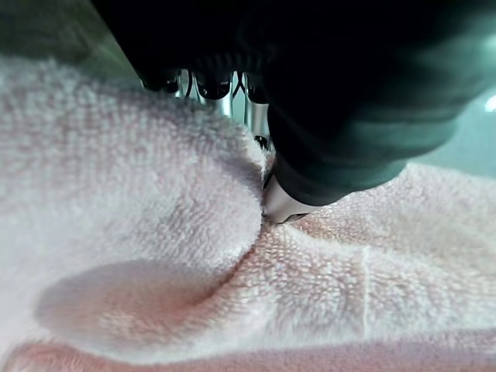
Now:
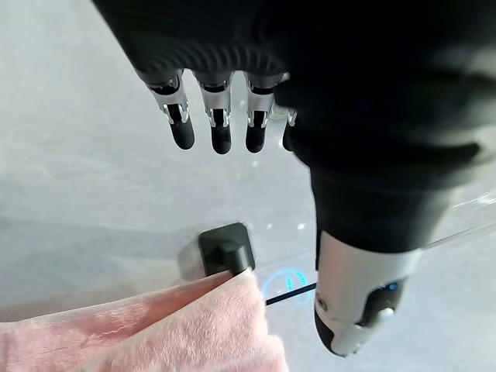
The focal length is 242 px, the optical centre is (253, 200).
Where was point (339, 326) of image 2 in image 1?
moved
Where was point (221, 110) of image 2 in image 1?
moved
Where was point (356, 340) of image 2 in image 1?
moved
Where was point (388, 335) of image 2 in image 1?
out of view
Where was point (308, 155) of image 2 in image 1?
on the gripper
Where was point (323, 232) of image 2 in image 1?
on the gripper
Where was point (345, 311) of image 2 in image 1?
moved
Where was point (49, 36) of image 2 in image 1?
out of view
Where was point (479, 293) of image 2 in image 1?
out of view
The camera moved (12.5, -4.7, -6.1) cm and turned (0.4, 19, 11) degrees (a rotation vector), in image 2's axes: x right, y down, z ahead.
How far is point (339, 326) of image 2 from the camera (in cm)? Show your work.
Match in image 1: it moved, so can't triangulate
Estimated depth: about 11.3 cm
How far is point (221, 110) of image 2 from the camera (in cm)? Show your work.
Match in image 1: it moved, so can't triangulate
Estimated depth: about 16.8 cm
